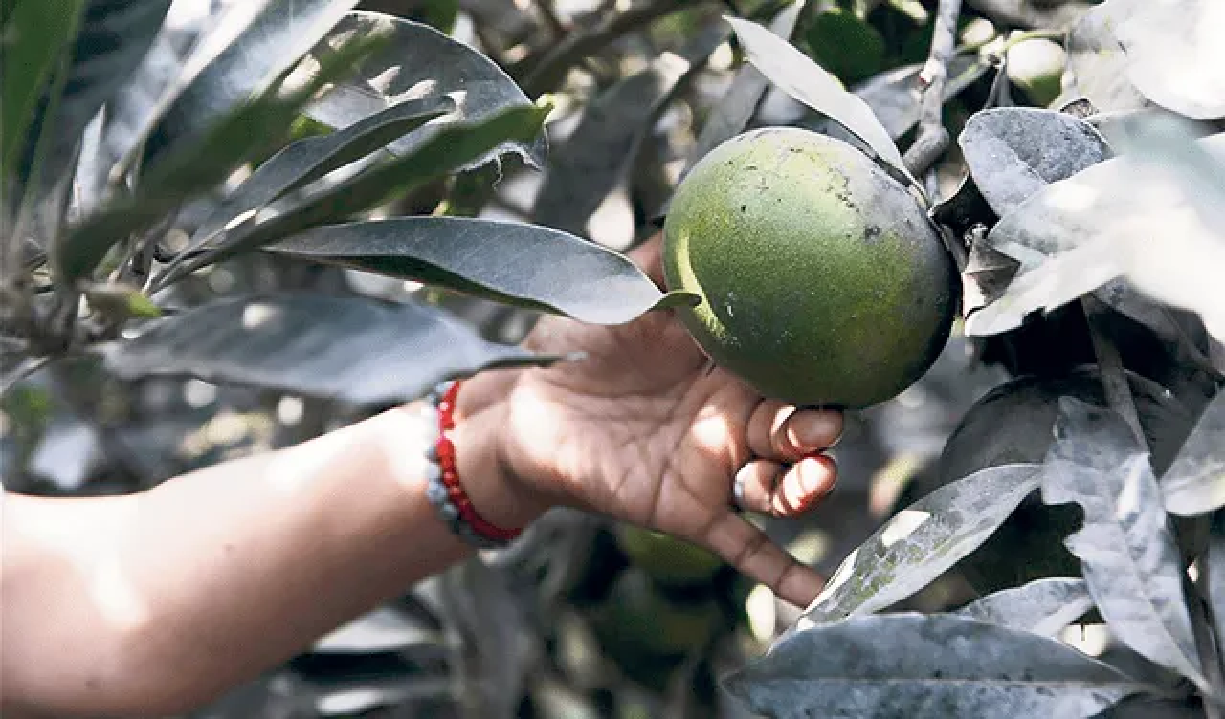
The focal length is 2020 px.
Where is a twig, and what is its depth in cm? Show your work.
Pixel: (1111, 368)
Edges: (1086, 295), (1145, 446)
Apparent size = sqrt((1145 - 1086)**2 + (446 - 295)**2) = 162 px
Physical size ~ 4.9 cm
Depth = focal length * physical size / apparent size = 2020 * 4.9 / 162 = 61.1 cm
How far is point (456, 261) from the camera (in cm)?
59.6
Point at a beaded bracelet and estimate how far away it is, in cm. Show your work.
Pixel: (450, 479)
Edges: (429, 394), (479, 547)
Apparent size = sqrt((479 - 429)**2 + (547 - 394)**2) = 161 px
Physical size ~ 6.5 cm
Depth = focal length * physical size / apparent size = 2020 * 6.5 / 161 = 81.6 cm
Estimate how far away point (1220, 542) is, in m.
0.557
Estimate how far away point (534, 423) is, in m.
0.785
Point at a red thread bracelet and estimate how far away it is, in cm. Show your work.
Pixel: (454, 473)
Edges: (439, 400), (489, 540)
Apparent size = sqrt((489 - 439)**2 + (540 - 400)**2) = 149 px
Physical size ~ 6.0 cm
Depth = focal length * physical size / apparent size = 2020 * 6.0 / 149 = 81.3 cm
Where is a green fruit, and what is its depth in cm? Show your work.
Pixel: (810, 270)
Edges: (691, 171), (925, 370)
Apparent size = sqrt((925 - 691)**2 + (370 - 171)**2) = 307 px
Physical size ~ 9.6 cm
Depth = focal length * physical size / apparent size = 2020 * 9.6 / 307 = 63.2 cm
